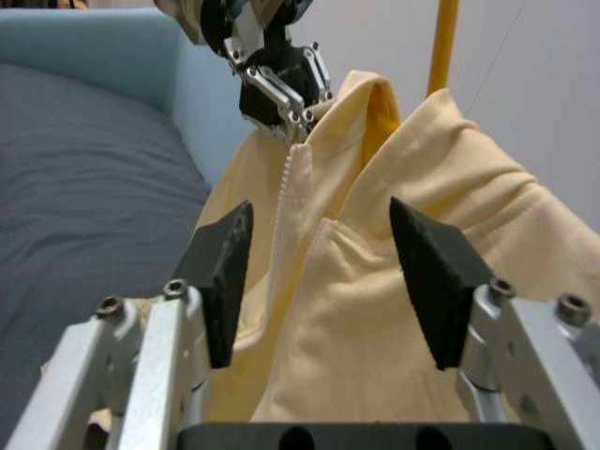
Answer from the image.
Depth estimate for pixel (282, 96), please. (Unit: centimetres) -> about 26.3 centimetres
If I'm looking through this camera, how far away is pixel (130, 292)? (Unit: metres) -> about 0.641 metres
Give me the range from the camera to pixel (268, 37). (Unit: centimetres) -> about 28.2 centimetres
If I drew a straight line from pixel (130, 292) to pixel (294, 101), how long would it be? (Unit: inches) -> about 21.5 inches
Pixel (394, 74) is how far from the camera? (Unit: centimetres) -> about 67.4 centimetres
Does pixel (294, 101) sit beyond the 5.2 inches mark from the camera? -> yes
